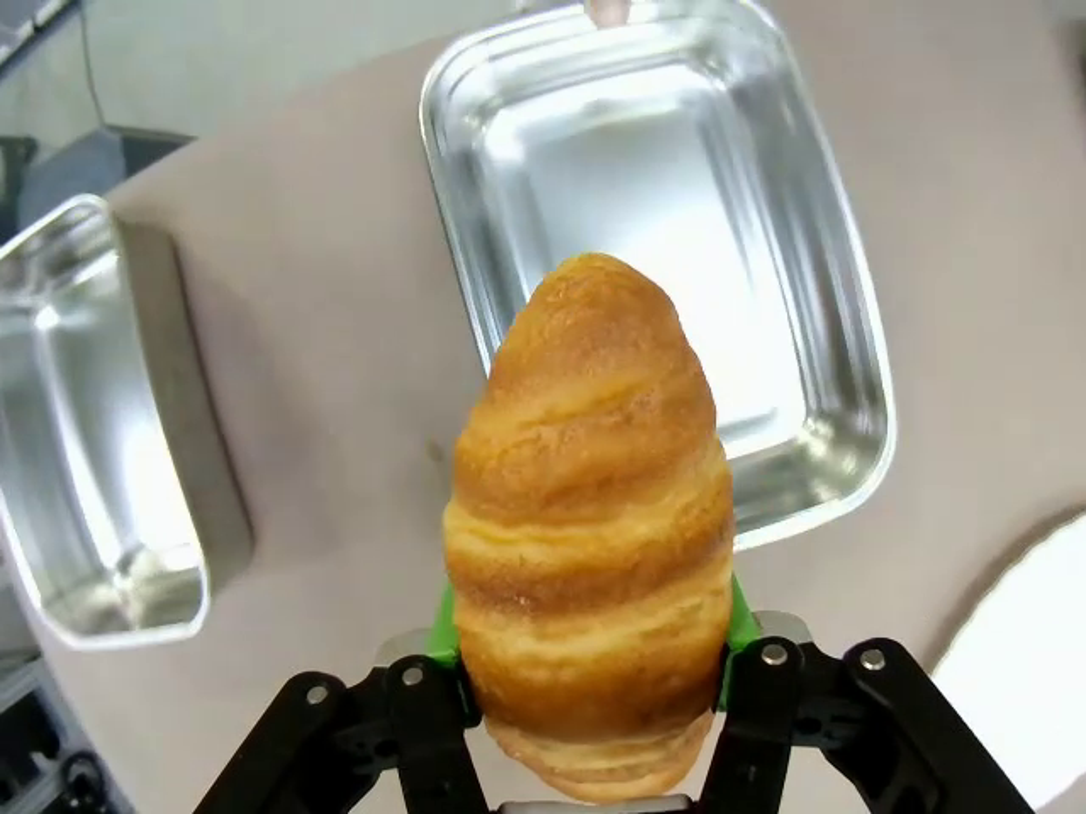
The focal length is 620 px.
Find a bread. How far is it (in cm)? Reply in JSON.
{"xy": [589, 529], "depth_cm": 9.9}
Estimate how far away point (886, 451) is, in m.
0.185
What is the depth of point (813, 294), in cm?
21.5
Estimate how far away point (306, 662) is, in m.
0.272
